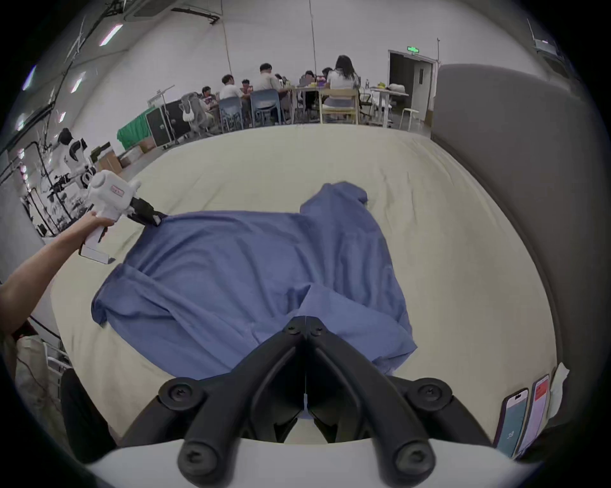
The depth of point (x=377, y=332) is 17 cm.
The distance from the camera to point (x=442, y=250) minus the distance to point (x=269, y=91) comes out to -178 cm.
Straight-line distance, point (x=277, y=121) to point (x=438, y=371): 362 cm.
